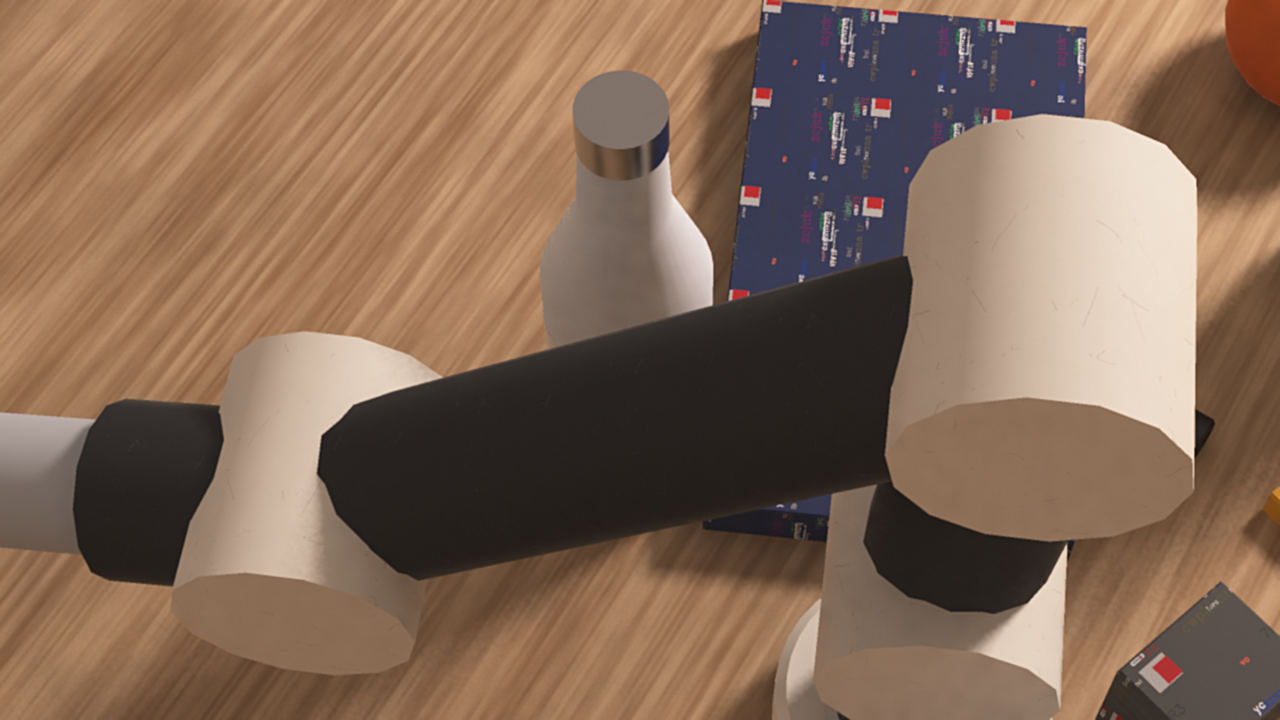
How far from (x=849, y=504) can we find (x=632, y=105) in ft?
0.47

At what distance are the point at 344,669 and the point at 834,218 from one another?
31.3 cm

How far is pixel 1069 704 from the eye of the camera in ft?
2.71

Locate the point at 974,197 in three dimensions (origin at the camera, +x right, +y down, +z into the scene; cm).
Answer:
(8.4, -4.1, 55.5)

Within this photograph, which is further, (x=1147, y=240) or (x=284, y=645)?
(x=284, y=645)

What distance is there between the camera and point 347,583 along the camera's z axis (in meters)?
0.65

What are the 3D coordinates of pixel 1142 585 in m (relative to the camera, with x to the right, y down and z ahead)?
(0.194, 0.087, 0.851)

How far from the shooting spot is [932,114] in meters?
0.94

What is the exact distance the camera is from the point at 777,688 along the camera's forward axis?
0.80 metres

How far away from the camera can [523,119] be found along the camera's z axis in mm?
965

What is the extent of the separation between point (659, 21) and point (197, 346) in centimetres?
25.4

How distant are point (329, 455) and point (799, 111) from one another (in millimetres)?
346

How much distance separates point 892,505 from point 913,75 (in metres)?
0.35

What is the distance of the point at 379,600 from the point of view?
655 mm

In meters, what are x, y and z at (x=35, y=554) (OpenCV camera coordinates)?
(-0.236, 0.076, 0.863)

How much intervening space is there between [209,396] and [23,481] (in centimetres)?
20.3

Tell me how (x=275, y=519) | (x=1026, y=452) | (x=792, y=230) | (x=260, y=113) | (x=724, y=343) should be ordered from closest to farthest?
(x=1026, y=452) → (x=724, y=343) → (x=275, y=519) → (x=792, y=230) → (x=260, y=113)

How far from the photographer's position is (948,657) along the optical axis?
0.66 m

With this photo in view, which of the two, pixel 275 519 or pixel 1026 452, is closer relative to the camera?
pixel 1026 452

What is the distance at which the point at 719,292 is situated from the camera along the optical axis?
0.92 metres

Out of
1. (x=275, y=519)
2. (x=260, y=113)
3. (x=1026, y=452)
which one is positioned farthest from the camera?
(x=260, y=113)

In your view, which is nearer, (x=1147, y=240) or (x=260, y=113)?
(x=1147, y=240)

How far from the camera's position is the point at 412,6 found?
1.00 meters
